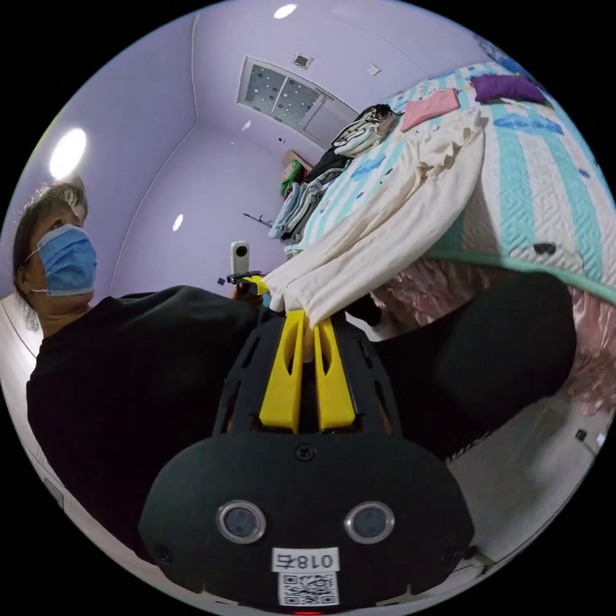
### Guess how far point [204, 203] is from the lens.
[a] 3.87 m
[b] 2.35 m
b

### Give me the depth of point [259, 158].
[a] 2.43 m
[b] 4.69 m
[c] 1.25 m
a

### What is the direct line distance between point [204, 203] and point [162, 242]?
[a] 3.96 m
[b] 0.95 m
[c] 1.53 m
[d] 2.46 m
b

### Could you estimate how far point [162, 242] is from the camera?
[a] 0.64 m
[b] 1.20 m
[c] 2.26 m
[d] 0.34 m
c

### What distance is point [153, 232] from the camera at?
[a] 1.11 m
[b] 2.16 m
b

